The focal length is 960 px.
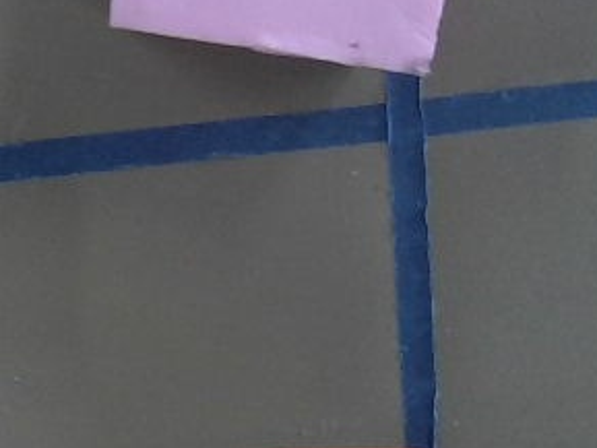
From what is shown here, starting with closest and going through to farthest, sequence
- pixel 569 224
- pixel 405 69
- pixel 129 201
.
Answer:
pixel 405 69 < pixel 129 201 < pixel 569 224

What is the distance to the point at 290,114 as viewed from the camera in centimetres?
24.6

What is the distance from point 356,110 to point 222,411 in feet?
0.288

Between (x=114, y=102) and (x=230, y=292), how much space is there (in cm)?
5.8

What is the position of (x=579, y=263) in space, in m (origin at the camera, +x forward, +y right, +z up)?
(0.268, 0.075, -0.011)

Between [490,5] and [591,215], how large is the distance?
63 mm

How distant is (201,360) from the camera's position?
25.5 cm

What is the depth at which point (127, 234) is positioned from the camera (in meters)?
0.244

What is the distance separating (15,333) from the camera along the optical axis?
0.802ft

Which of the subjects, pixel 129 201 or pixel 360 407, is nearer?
pixel 129 201

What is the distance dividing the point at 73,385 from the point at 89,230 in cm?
4.2

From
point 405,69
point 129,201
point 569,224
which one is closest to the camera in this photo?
point 405,69

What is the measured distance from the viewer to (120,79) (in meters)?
0.236

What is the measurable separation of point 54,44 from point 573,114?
0.442 feet

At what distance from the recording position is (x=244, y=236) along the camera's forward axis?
25.0 cm

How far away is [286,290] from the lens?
25.5 cm

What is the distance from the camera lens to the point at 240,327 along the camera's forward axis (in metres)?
0.255

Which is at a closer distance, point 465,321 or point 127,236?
point 127,236

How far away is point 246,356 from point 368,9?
0.108m

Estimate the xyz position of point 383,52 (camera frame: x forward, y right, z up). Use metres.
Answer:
(0.186, 0.016, 0.033)

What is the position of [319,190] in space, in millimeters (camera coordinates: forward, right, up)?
(251, 5, 9)

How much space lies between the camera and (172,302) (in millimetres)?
250

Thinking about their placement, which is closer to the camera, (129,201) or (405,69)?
(405,69)
